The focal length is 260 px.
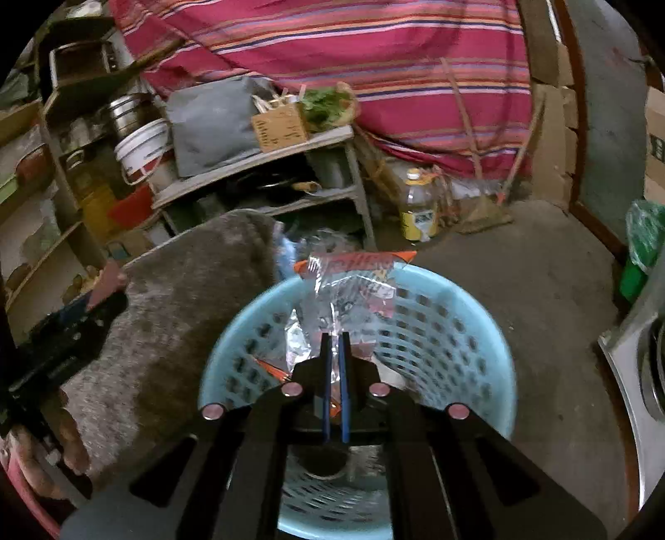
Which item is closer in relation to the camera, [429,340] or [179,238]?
[429,340]

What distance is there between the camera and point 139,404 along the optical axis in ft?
0.63

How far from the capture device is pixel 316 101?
75.1 cm

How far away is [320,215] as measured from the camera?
104.0 cm

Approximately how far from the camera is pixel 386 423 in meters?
0.07

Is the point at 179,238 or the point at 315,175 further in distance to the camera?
the point at 315,175

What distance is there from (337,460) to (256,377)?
14.1 cm

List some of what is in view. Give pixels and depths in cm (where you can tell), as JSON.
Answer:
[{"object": "yellow-labelled bottle", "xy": [420, 208], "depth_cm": 96.8}, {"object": "basket", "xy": [457, 324], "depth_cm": 21.3}, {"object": "red striped cloth", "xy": [374, 62], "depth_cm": 78.7}, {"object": "cluttered shelf", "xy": [258, 166]}, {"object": "white bucket", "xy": [141, 150], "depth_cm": 79.0}, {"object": "crumpled clear plastic wrapper", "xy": [353, 291]}]

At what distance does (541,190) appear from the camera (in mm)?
1047

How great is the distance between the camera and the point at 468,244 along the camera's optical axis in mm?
993

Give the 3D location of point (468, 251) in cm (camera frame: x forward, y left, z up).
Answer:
(96.6, -56.2, 8.9)

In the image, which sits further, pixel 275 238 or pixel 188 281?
pixel 275 238

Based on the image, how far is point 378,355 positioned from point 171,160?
3.863ft

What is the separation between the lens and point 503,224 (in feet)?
3.38

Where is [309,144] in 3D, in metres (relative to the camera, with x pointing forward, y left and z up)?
(0.674, 0.069, 0.373)

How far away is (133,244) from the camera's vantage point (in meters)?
0.76

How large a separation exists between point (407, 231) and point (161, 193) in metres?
1.09

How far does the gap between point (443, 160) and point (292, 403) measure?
1258 mm
